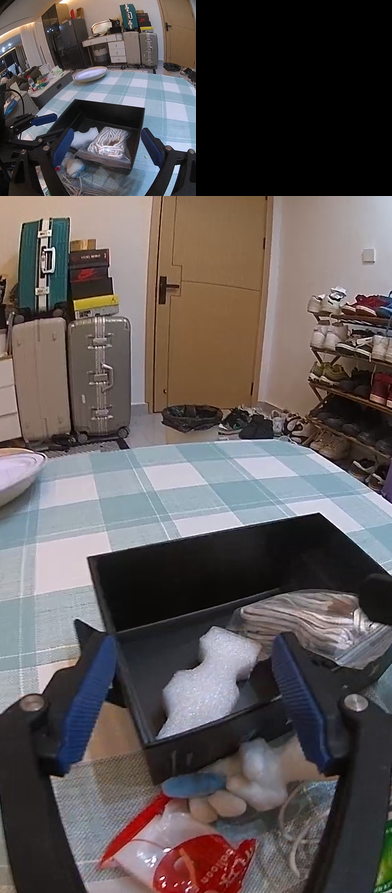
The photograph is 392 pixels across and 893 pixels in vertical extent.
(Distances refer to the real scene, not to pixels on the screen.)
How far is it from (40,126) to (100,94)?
10.89 inches

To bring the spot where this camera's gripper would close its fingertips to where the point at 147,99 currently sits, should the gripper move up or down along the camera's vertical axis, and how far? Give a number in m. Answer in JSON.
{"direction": "up", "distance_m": 0.041}

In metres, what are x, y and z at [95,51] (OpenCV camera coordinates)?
(-0.075, -1.065, 1.920)

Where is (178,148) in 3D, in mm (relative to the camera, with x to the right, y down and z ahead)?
(179, 112, 124)

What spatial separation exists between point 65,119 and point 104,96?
18.5 centimetres

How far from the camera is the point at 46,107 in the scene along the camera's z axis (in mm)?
396

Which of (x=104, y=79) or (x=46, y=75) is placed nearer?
(x=104, y=79)

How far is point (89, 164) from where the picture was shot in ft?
0.531

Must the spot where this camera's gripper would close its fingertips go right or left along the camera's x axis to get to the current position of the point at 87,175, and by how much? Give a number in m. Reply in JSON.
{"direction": "left", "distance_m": 0.040}

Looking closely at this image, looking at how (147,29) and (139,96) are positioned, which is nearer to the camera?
(139,96)

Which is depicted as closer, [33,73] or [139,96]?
[139,96]

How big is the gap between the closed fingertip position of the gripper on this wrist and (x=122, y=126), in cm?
11.1

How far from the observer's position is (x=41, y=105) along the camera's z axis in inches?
33.90

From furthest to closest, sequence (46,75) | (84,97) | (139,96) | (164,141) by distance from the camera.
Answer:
(46,75)
(84,97)
(139,96)
(164,141)

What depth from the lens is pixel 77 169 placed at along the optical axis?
0.382ft

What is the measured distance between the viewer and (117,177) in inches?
4.97

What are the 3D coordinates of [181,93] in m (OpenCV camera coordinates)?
(0.331, -0.026, 0.257)

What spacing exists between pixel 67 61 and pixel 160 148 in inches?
115.69

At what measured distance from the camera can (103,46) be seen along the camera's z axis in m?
2.074

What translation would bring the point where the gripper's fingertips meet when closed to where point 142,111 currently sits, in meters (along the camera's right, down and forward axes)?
(0.071, -0.019, 0.038)

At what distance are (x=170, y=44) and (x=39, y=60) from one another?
13.752 feet

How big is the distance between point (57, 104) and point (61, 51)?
268.9 centimetres

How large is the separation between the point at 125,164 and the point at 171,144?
0.139 metres

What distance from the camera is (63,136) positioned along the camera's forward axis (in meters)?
0.087

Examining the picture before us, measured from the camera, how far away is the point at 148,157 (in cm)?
14.1

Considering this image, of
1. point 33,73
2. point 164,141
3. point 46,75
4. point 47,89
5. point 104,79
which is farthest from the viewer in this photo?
point 33,73

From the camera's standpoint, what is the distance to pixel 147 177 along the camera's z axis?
10.8cm
